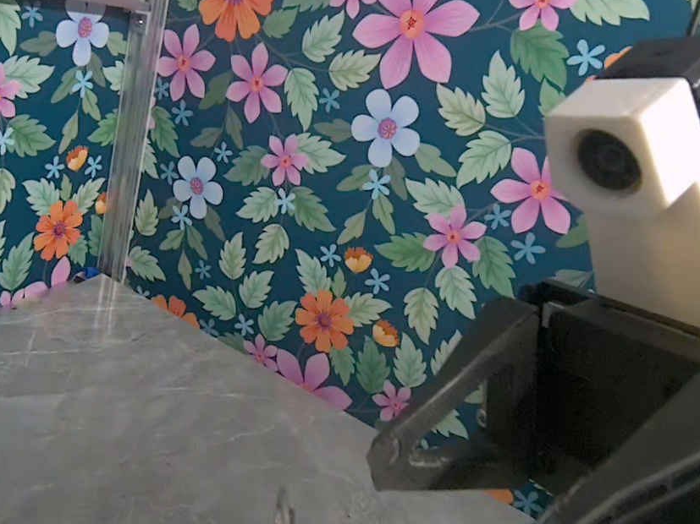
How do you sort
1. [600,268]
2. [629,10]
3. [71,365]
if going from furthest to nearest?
[71,365] > [629,10] > [600,268]

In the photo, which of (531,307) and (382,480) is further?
(531,307)

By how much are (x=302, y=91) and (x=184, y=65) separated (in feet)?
0.634

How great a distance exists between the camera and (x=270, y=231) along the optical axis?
32.08 inches

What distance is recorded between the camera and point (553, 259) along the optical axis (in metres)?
0.690

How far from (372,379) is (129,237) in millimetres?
443

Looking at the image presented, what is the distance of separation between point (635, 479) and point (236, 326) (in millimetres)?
768

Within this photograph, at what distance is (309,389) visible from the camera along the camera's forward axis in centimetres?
85.4

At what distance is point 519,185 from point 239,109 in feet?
1.256

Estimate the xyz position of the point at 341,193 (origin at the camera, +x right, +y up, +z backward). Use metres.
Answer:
(-0.018, 0.087, -0.762)

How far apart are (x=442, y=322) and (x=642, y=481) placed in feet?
2.015

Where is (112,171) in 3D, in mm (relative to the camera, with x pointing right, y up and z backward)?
(-374, 133, -847)

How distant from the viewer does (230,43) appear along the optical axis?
762 mm

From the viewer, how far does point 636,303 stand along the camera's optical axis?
209 mm

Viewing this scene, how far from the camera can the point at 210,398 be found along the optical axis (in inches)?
27.37

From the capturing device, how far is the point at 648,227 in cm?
18.8

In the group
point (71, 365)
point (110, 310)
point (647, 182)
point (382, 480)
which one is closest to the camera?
point (647, 182)

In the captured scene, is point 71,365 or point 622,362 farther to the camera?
point 71,365

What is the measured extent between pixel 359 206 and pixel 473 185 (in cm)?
14.9

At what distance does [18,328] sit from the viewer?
686mm

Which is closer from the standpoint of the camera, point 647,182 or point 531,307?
point 647,182

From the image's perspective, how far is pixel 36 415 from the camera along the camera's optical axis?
0.581 metres

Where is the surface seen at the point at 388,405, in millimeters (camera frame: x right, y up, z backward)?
(46, -188, -818)
